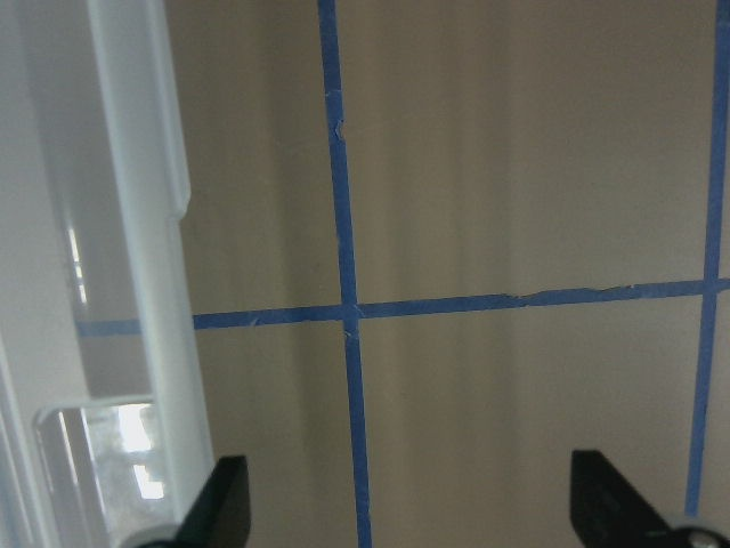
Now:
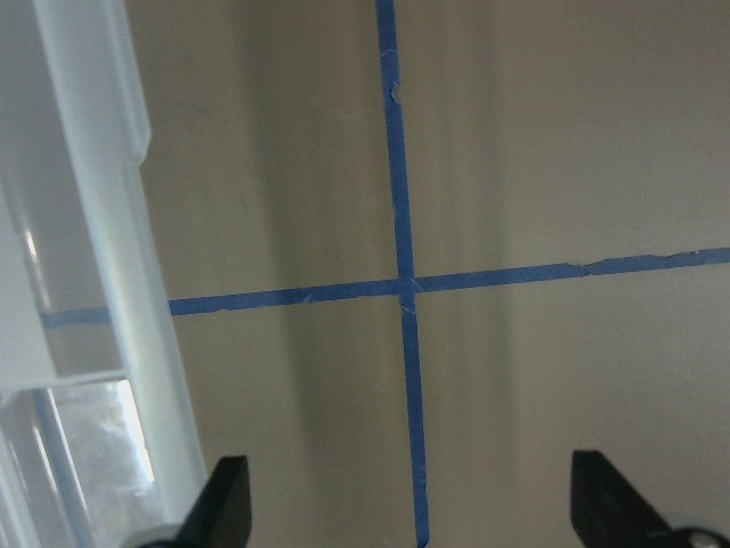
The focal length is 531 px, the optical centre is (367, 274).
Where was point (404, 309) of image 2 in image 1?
[347, 334]
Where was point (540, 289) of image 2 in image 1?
[479, 318]
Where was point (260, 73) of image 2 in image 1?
[211, 109]
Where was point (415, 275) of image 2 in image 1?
[358, 302]
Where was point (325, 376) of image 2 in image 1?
[271, 396]
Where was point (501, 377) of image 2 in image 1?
[442, 402]
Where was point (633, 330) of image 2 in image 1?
[571, 361]
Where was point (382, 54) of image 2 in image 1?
[326, 93]
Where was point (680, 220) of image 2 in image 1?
[615, 256]
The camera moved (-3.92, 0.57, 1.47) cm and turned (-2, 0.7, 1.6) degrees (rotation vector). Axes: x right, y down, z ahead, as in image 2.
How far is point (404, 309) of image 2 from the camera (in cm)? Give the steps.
Same point in image 1: (347, 334)
Lens distortion: small
Without the rotation = (347, 334) rotated by (2, -0.7, -1.6) degrees = (342, 316)
Parallax in x = 342 - 404 = -62 px
Pixels from centre = 342 - 367 = -25 px
Depth = (focal length × move right - pixels from centre × move ahead) / parallax = (531 × (-3.92) - (-25) × 1.47) / (-62) = (-2081.52 - (-36.75)) / (-62) = -2044.77 / (-62) = 33.0 cm
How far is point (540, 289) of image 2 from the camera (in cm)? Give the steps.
Same point in image 1: (479, 318)
Lens distortion: small
Without the rotation = (479, 318) rotated by (2, -0.7, -1.6) degrees = (473, 296)
Parallax in x = 473 - 540 = -67 px
Pixels from centre = 473 - 367 = 106 px
Depth = (focal length × move right - pixels from centre × move ahead) / parallax = (531 × (-3.92) - 106 × 1.47) / (-67) = (-2081.52 - 155.82) / (-67) = -2237.34 / (-67) = 33.4 cm
